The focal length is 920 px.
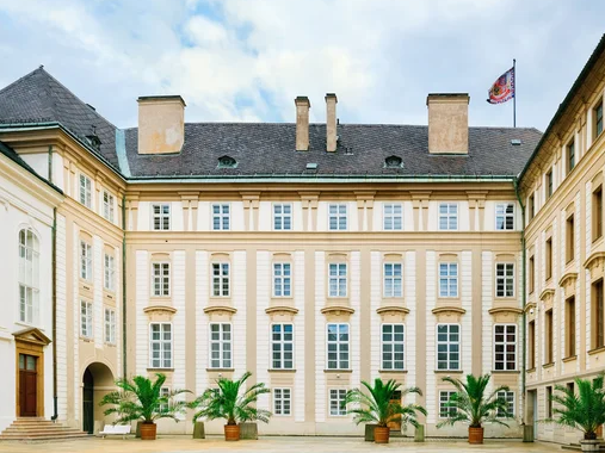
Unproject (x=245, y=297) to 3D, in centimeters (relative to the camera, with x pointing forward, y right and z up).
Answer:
(4395, -274, -340)

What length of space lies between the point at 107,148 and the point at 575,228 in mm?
23368

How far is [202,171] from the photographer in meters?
45.0

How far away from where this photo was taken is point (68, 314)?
3663cm

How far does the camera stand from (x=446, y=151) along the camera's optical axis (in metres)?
46.0

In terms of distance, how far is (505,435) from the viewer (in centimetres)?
4217

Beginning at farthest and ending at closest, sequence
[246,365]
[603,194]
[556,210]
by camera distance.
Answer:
[246,365], [556,210], [603,194]

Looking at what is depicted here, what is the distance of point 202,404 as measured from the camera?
4285cm

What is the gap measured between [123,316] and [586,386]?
25.0 meters

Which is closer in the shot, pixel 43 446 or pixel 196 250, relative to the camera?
pixel 43 446

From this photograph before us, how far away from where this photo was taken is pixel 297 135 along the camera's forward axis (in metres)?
46.5

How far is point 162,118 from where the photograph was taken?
4680 cm

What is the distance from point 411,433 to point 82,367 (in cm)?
1521

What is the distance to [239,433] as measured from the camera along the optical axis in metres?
36.2

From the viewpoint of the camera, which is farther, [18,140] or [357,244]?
[357,244]

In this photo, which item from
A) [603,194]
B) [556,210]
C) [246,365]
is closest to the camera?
[603,194]

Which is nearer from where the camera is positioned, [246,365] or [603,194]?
[603,194]

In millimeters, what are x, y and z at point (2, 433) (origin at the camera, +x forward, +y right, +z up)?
(30871, -10022, -6929)

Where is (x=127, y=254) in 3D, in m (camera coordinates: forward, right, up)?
(44.00, -8.38, -1.34)

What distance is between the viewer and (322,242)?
4399 cm

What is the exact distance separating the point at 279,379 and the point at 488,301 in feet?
34.7

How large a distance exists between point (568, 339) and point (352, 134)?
1937cm

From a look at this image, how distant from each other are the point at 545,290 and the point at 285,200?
13.7 meters
